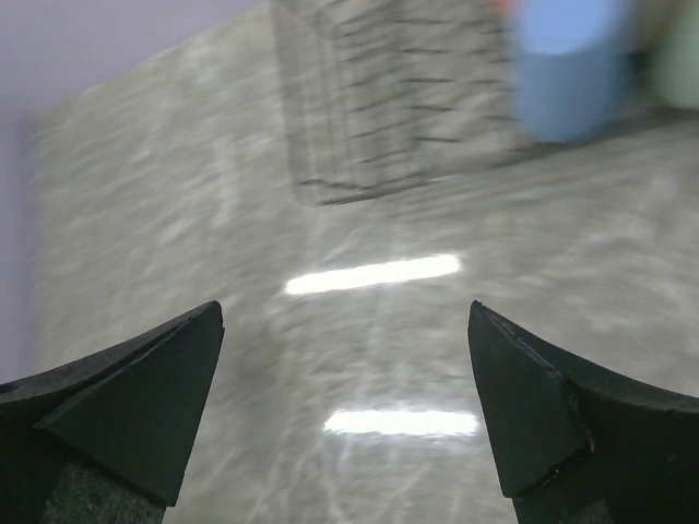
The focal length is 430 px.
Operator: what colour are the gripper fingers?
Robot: black or dark grey
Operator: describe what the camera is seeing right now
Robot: two dark gripper fingers point over a shiny grey marbled surface with two bright light reflections on it. a wire rack and some blurry cup-like things, including a blue one and a pale green one, are towards the top. something lavender runs along the left side.
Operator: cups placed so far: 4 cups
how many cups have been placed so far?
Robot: 4 cups have been placed so far.
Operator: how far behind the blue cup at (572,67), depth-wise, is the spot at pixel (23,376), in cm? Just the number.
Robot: 46.7
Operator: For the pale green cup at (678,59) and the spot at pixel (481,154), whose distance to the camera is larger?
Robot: spot at pixel (481,154)
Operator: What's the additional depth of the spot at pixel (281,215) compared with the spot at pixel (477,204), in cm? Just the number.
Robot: 10.6
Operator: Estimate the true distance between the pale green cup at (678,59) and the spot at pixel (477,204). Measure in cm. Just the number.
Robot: 19.0
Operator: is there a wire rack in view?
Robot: yes, there's a wire rack near the top of the photo.
